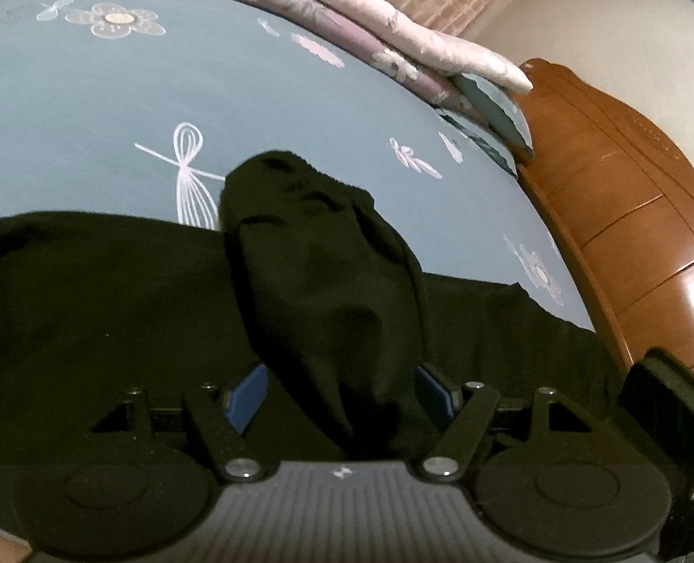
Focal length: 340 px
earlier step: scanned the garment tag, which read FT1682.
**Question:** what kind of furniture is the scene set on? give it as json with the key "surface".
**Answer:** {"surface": "bed"}

**Question:** Is it the blue bedsheet at [120, 102] or the point at [401, 220] that's farther from the camera?
**Answer:** It would be the point at [401, 220].

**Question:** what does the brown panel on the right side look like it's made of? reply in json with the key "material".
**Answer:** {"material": "wood"}

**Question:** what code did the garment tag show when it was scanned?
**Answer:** the garment tag read FT1682.

**Question:** Is the point at [132, 79] nearer than 100 mm to the camera or not? (yes/no)
**Answer:** no

**Question:** What distance is the folded sleeve at [318, 238] from the camera at?
**Answer:** It's 218 mm away.

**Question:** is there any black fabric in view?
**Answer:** yes, there's a large piece of black fabric laid out in front of the gripper.

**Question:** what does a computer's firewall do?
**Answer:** filters network traffic to block unwanted connections

